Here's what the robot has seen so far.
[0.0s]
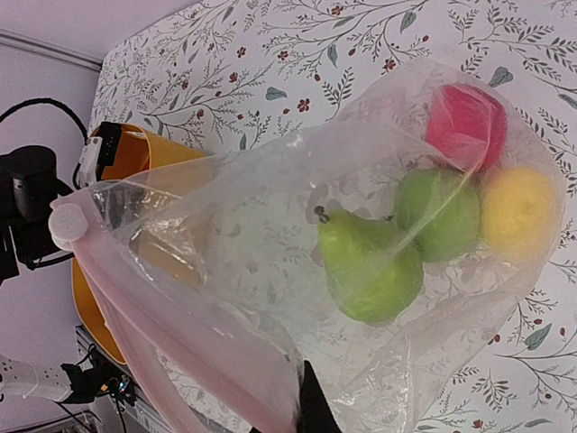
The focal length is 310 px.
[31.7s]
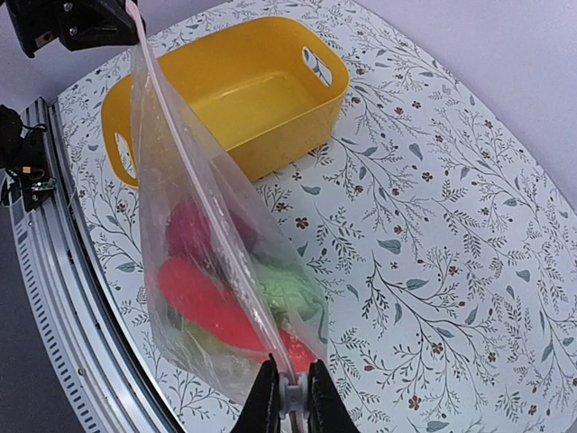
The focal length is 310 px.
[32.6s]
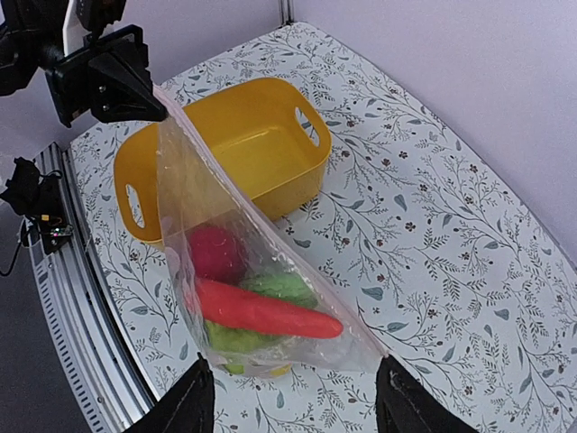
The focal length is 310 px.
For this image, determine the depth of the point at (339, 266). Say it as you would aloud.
forty-five centimetres
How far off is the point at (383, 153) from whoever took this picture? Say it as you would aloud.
fifty-three centimetres
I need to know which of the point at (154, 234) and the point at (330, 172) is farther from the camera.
the point at (330, 172)
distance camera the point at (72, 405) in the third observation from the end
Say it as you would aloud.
sixty-three centimetres
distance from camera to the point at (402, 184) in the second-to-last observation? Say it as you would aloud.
forty-two centimetres
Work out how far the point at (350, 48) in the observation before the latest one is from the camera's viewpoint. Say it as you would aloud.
fifty-three centimetres
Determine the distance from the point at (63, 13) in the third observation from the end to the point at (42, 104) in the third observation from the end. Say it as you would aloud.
twenty-five centimetres
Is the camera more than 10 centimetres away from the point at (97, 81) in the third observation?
yep
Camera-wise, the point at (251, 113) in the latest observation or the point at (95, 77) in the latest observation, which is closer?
the point at (95, 77) in the latest observation
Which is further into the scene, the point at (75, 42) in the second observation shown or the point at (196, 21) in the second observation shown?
the point at (196, 21) in the second observation shown
